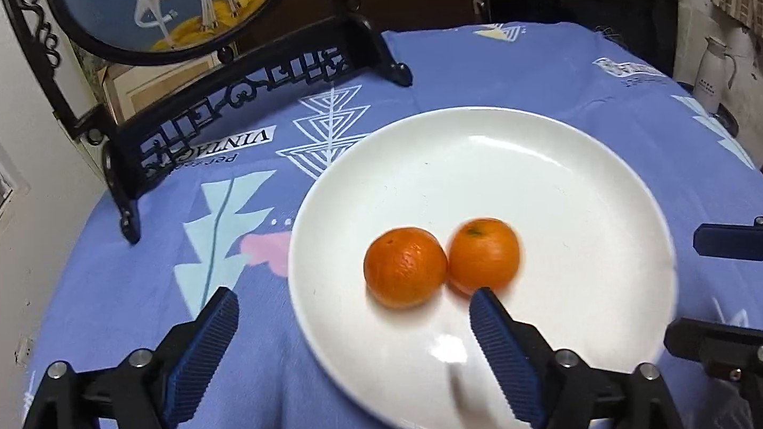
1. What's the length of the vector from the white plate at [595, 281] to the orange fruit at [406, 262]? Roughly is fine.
About 130 mm
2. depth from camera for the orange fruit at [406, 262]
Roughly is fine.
About 162 mm
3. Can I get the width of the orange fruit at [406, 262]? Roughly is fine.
About 44 mm
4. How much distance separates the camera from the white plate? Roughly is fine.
About 163 mm
